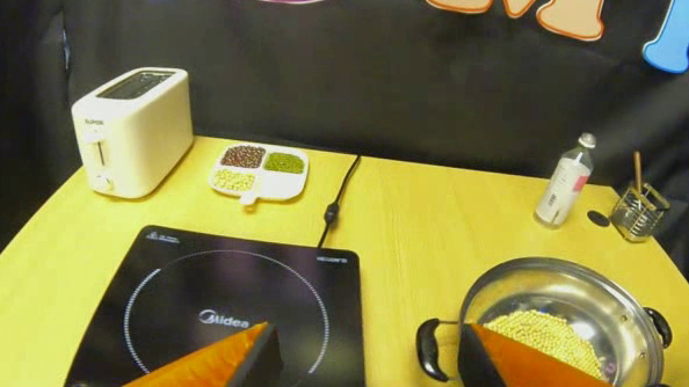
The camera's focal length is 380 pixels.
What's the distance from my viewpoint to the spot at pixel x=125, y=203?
Maybe 50.1 cm.
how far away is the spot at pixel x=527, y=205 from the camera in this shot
I'd say 64.0 cm.
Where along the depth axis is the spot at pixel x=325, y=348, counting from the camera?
Roughly 31.7 cm from the viewpoint.
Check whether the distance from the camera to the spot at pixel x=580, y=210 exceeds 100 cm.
no
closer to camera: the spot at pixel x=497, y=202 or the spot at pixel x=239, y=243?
The spot at pixel x=239, y=243 is in front.
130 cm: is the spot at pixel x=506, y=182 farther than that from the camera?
no
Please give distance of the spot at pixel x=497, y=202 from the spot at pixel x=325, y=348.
Approximately 46.6 cm.
